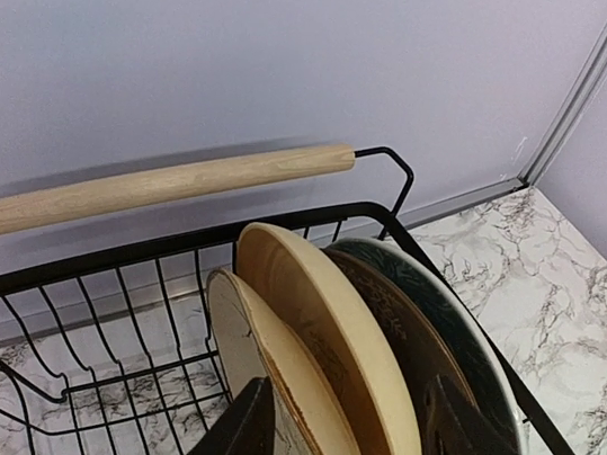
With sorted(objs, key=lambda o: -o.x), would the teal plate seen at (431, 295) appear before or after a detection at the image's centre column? before
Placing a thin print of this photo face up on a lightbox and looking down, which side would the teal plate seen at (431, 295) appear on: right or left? right
